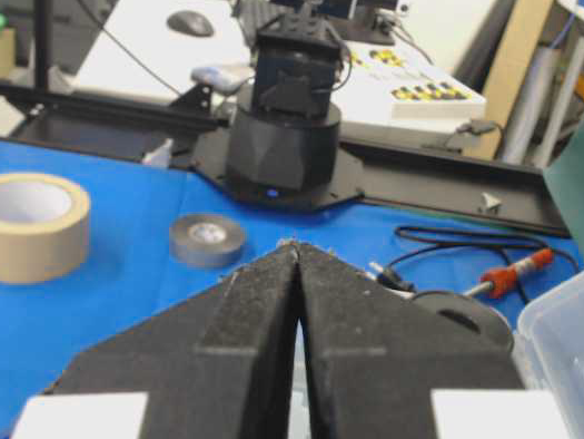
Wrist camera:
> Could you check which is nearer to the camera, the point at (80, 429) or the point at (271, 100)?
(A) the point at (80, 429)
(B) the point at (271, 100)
A
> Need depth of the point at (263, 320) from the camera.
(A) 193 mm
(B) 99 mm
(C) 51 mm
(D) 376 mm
B
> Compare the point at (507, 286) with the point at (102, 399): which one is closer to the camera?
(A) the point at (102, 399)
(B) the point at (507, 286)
A
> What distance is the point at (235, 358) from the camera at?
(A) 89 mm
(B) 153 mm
A
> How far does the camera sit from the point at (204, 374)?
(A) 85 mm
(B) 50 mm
A
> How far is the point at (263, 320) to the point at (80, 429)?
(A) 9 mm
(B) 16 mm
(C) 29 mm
C
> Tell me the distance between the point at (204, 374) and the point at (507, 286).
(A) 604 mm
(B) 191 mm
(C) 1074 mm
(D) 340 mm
A
